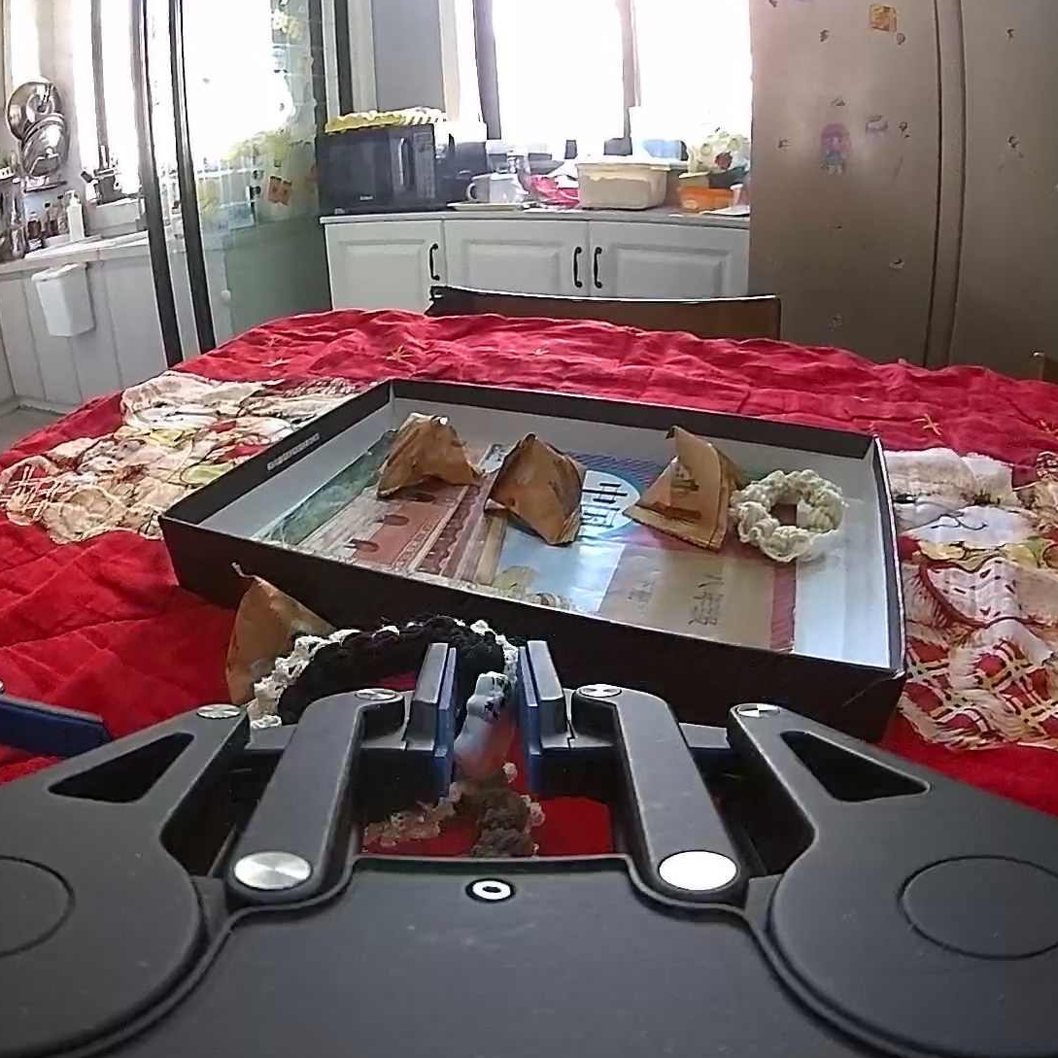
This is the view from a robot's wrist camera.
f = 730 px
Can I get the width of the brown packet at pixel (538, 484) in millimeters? Just about 47 mm.
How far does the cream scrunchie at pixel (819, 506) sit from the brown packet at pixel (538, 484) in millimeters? Estimated: 145 mm.
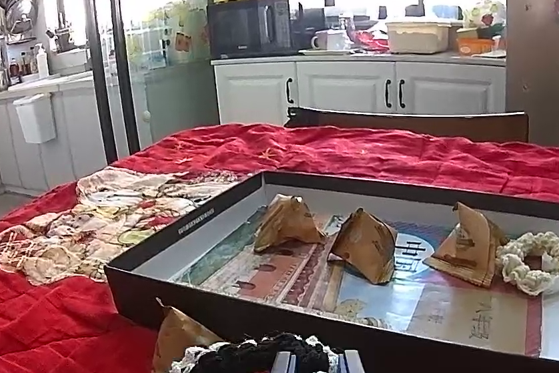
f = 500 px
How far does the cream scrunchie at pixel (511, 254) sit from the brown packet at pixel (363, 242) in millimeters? Estimated: 110 mm.
